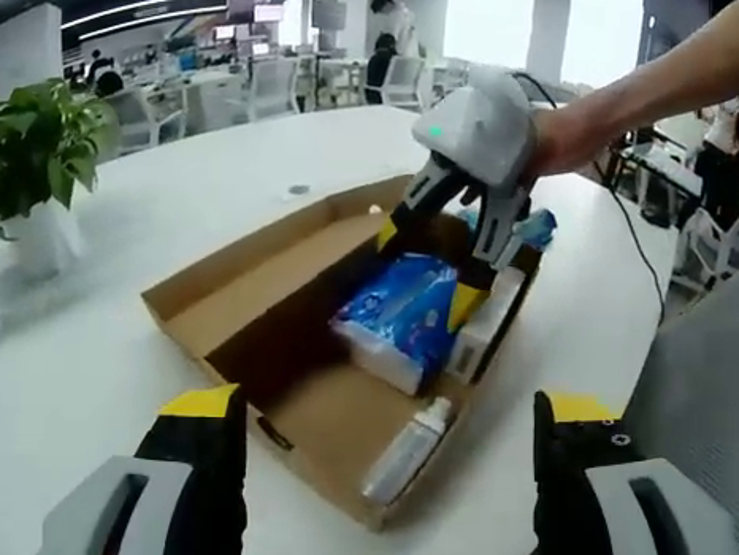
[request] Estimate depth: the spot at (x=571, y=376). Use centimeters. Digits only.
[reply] 29.7
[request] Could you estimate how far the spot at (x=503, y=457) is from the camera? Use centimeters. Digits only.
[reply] 23.7
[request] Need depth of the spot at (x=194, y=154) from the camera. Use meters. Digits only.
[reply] 0.761
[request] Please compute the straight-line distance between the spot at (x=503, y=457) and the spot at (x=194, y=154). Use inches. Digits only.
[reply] 35.8
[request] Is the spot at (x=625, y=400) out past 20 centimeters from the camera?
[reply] yes
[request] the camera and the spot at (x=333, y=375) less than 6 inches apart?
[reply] no
